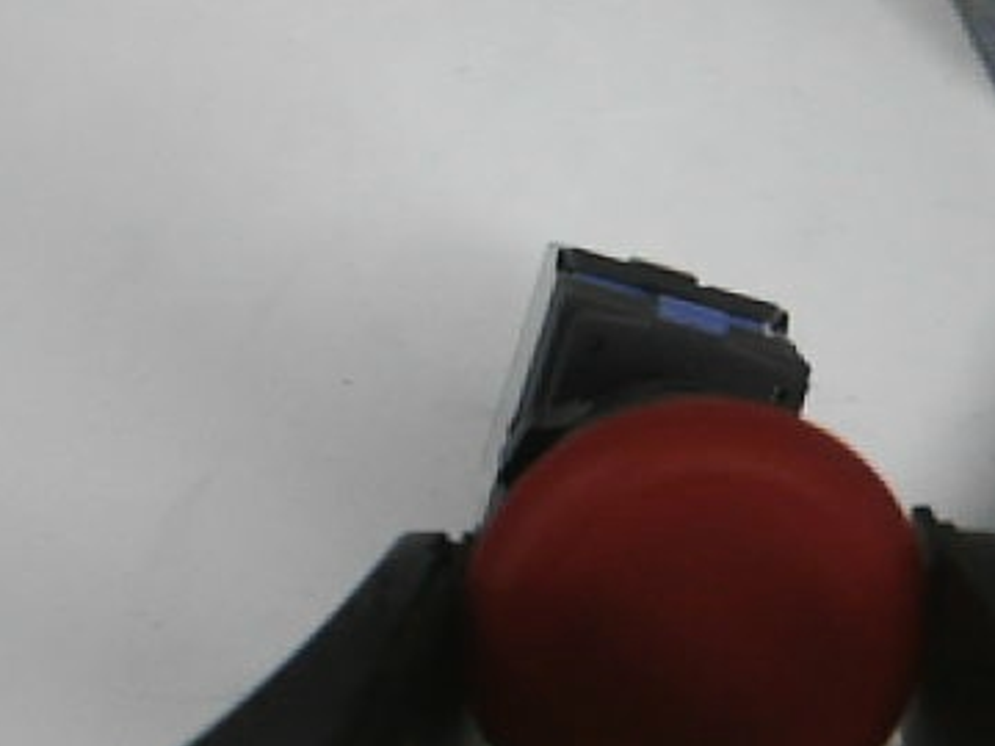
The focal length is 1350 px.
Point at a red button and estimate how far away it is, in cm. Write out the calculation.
Location: (695, 581)
Edges: (474, 623), (918, 623)
Size in the image = 918 − 474 = 444 px
Actual size ≈ 3.7 cm
Distance from the camera = focal length × actual size ÷ size in the image = 1350 × 3.7 ÷ 444 = 11.2 cm
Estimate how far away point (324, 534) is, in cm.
28.1
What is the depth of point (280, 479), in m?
0.28
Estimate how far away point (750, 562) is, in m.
0.11
